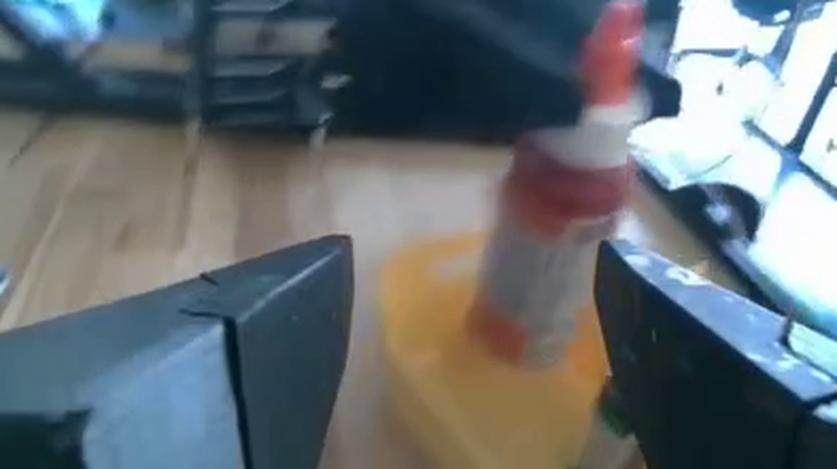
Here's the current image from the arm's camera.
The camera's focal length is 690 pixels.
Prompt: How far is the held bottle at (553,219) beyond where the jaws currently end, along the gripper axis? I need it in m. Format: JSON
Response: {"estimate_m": 0.065}

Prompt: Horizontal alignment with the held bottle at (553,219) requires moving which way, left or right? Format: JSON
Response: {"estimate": "right"}

